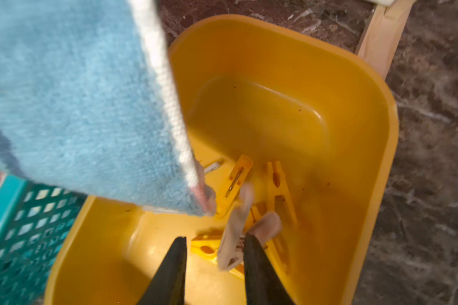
To drag the teal basket at pixel 1,274 across to the light blue towel at pixel 53,97, does it go up or down in the image? -> up
Should the robot move its gripper left or right to get away from the light blue towel at pixel 53,97? -> right
To be at the teal basket at pixel 1,274, must the light blue towel at pixel 53,97 go farther from the camera or closer to it? -> farther
